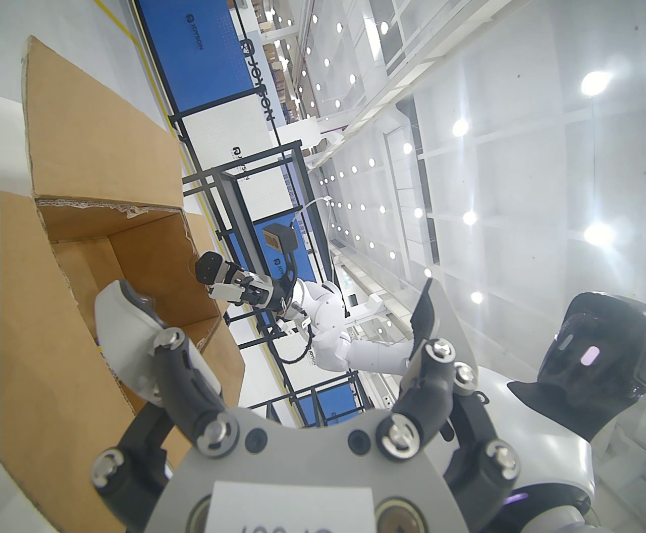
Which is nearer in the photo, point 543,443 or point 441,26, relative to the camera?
point 543,443

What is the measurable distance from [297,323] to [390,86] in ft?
18.44

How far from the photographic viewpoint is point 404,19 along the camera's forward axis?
3.75m

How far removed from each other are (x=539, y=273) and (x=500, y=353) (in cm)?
180.4

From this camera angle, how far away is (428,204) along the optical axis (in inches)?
211.21

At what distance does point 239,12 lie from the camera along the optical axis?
2478mm

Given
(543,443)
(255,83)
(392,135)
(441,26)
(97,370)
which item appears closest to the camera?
(97,370)

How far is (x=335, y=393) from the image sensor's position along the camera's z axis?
314.6 cm

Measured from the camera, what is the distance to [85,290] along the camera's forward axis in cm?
36.8

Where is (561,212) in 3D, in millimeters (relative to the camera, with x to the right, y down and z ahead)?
(4008, -938, 3555)

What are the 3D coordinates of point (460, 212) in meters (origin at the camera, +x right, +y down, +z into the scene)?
(3.049, -1.189, 4.765)

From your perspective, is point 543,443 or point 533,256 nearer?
point 543,443

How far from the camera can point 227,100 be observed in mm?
2678

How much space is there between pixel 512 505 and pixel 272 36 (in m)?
7.18

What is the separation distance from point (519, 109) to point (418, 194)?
2.20m

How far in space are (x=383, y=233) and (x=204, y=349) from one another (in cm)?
671.3

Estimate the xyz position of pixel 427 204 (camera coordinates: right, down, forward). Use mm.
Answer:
(2660, -1510, 5367)

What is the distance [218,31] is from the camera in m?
2.47

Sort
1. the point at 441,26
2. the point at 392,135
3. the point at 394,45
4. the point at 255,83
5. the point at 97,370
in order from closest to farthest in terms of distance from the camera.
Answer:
the point at 97,370
the point at 255,83
the point at 441,26
the point at 394,45
the point at 392,135

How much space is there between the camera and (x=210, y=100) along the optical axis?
8.754 feet

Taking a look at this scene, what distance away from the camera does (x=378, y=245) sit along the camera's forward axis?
22.659ft

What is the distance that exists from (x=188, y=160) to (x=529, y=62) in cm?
509.0

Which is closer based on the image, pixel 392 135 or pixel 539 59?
pixel 539 59
